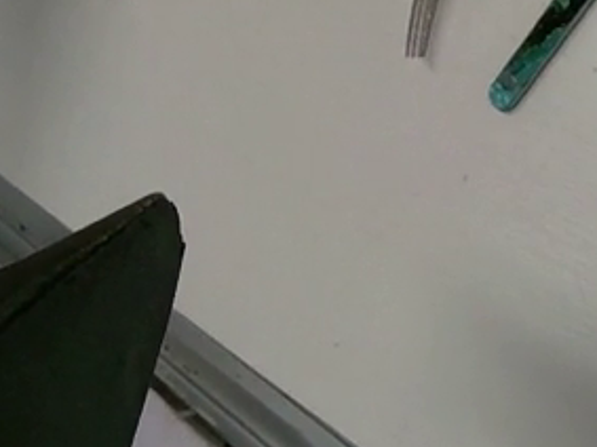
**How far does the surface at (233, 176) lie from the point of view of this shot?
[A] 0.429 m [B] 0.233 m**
A

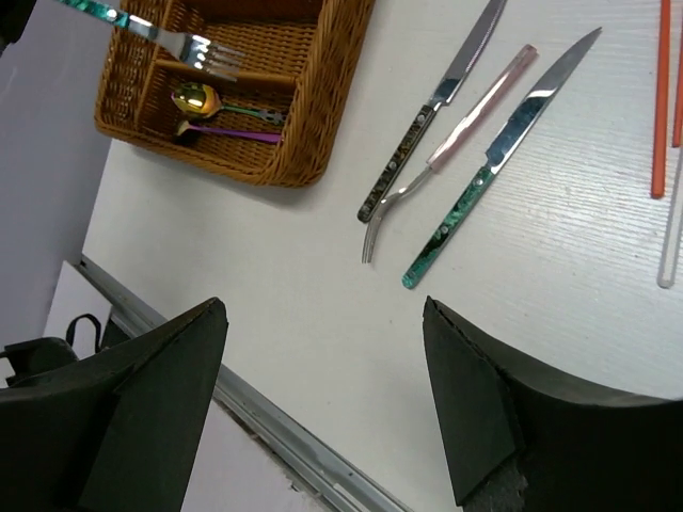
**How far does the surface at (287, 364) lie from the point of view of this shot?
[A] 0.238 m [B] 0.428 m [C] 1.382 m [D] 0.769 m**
B

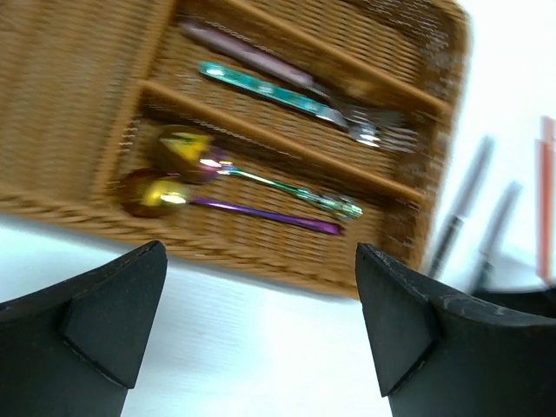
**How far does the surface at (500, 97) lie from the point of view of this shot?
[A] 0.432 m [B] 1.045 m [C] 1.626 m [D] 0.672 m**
A

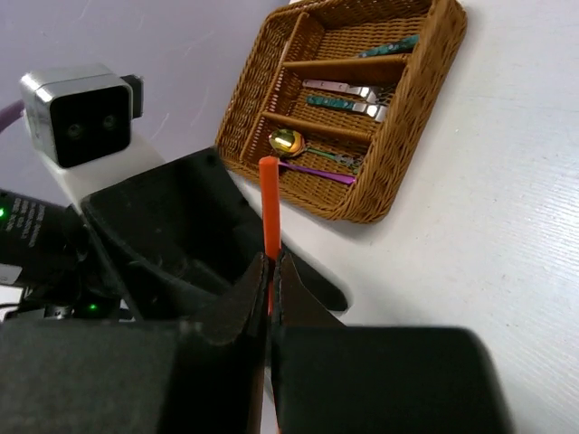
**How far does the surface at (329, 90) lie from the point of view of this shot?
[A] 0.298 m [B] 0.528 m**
B

